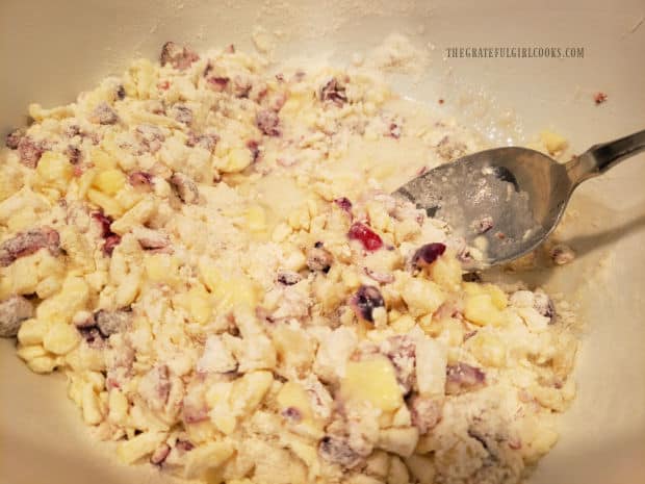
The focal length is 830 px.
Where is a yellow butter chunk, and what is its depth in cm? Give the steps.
Position in the image: (371, 383)
Edges: (345, 373), (402, 397)
Size in pixels = √((402 − 345)² + (397 − 373)²) = 62 px
Actual size ≈ 1.8 cm
Depth = focal length × actual size / size in pixels = 830 × 1.8 / 62 = 24.1 cm
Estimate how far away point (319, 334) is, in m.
0.259
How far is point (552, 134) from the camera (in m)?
0.316
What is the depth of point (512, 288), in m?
0.288
